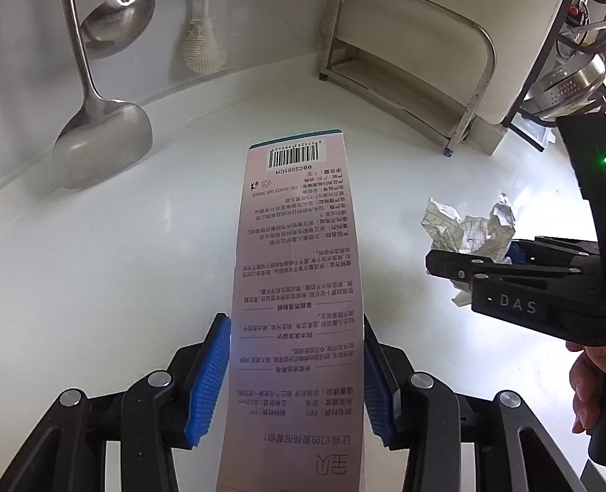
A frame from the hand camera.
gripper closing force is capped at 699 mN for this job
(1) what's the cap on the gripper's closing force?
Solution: 699 mN
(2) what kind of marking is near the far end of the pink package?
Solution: there's a black and white barcode printed on it.
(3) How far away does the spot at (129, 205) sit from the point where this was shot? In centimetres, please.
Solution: Around 23.9 cm.
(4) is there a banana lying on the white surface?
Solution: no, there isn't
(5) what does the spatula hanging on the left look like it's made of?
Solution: it looks like it's made of shiny metal.
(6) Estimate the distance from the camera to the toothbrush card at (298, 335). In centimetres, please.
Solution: Around 11.0 cm.
